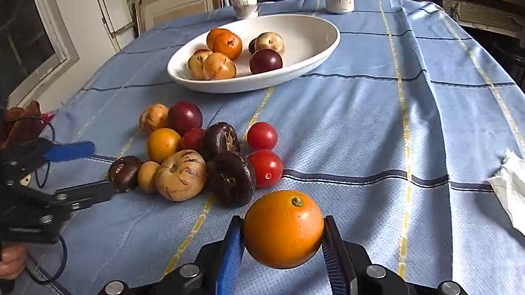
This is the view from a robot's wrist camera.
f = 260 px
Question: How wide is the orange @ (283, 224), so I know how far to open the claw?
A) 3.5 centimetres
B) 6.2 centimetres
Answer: A) 3.5 centimetres

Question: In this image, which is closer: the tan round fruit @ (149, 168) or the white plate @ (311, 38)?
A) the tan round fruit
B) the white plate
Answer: A) the tan round fruit

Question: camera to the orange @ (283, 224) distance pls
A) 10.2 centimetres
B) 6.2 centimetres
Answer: A) 10.2 centimetres

